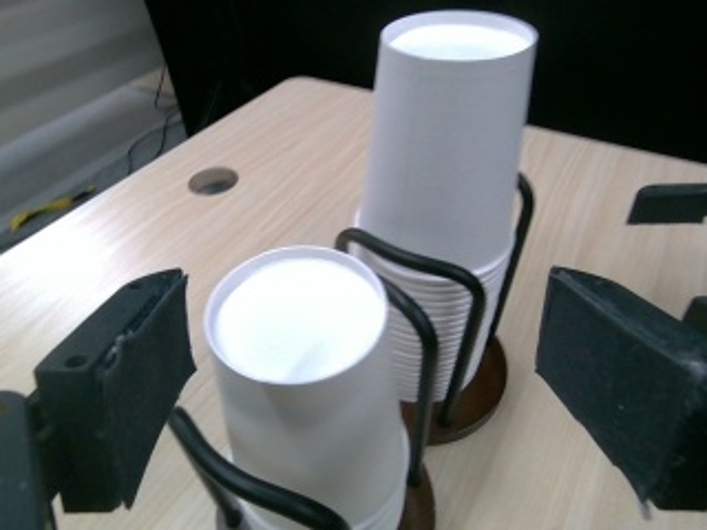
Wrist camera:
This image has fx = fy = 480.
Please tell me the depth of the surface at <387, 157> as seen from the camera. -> Close to 0.187 m.
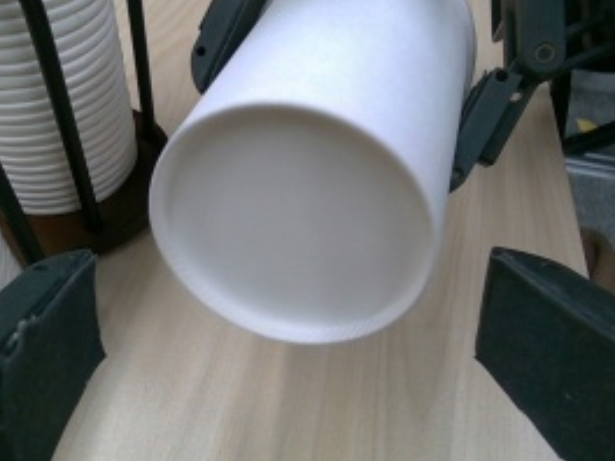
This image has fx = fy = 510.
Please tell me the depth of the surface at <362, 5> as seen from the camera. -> Close to 0.110 m.
